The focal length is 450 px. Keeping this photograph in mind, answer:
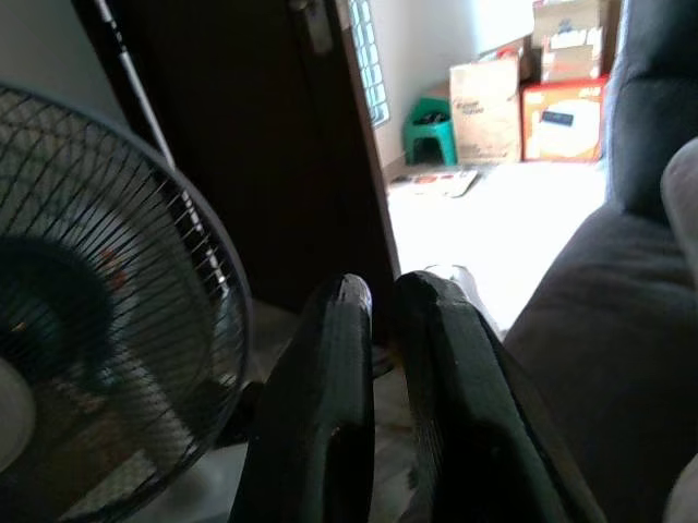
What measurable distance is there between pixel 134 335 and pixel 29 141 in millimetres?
163

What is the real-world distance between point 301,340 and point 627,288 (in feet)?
1.638

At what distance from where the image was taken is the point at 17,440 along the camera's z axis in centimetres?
26.4

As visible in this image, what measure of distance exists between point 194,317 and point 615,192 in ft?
2.039

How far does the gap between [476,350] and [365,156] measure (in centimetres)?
92.7

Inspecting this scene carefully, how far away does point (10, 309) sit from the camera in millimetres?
306

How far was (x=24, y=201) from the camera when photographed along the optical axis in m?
0.298

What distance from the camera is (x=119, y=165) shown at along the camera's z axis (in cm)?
28.8

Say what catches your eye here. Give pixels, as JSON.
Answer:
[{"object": "green stool", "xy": [430, 122]}]

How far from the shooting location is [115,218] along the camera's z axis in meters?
0.314

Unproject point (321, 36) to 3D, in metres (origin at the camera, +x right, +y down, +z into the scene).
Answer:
(-0.064, -0.456, 0.885)

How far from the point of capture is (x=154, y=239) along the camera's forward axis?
325mm

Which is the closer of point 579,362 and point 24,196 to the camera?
point 24,196

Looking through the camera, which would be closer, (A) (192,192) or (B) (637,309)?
(A) (192,192)

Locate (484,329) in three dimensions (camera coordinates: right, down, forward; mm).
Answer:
(22, 11, 73)

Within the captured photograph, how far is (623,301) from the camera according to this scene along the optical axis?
452mm

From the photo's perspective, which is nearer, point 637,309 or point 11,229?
point 11,229

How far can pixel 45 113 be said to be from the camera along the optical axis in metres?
0.265
